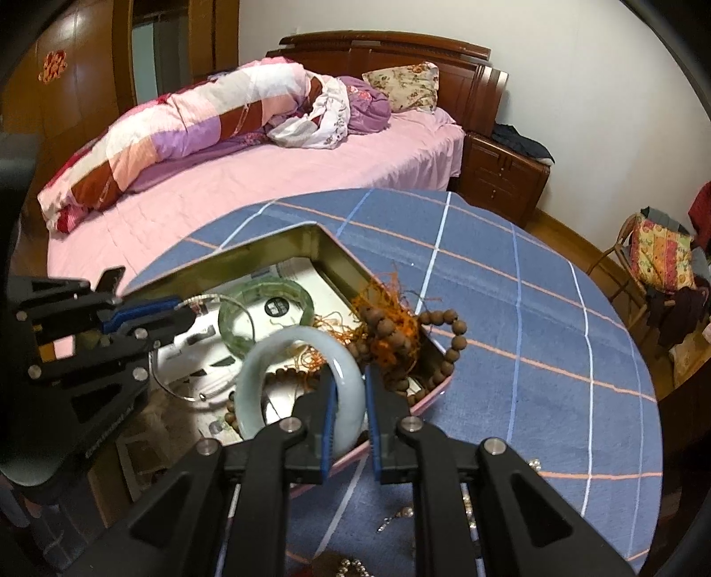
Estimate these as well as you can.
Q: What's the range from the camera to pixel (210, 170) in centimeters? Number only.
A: 66.9
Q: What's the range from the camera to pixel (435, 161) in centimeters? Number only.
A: 100.5
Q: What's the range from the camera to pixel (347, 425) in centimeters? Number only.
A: 9.7
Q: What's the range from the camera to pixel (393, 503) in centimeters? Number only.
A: 12.0
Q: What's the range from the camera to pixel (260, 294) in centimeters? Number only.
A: 19.6
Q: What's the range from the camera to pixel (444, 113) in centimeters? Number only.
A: 124.2
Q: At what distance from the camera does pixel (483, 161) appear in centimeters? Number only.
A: 125.8
